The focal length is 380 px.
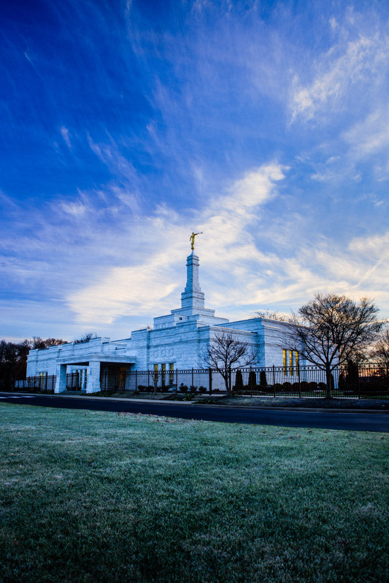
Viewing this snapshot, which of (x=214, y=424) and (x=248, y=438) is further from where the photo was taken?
(x=214, y=424)

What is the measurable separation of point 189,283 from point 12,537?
40.3m

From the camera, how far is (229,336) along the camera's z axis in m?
34.2

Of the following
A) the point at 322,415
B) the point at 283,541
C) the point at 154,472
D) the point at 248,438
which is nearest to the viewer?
the point at 283,541

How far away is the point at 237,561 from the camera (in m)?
2.74

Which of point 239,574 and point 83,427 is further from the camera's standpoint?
point 83,427

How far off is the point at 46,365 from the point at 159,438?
173 feet

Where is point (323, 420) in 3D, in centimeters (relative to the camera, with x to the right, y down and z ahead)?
(418, 416, 1215)

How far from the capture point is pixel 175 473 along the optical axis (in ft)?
15.9

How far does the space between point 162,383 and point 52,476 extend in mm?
32898

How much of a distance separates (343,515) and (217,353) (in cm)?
3032

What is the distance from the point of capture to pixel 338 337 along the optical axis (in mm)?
27812

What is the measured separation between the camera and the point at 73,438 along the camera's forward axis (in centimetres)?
740

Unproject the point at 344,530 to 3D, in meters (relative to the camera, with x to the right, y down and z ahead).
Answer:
(1.29, 2.06, 3.23)

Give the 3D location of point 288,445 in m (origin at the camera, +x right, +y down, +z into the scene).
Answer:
(1.69, 2.77, 6.75)

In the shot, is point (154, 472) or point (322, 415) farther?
point (322, 415)

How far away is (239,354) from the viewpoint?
104 feet

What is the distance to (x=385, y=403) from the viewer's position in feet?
56.6

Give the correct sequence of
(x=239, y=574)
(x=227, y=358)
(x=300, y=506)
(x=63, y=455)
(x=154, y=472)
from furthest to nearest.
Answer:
(x=227, y=358), (x=63, y=455), (x=154, y=472), (x=300, y=506), (x=239, y=574)

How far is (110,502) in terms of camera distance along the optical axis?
3822mm

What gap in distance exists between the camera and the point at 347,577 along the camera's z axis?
256 cm

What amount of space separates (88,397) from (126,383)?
11337 mm

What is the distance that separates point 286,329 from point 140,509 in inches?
1524
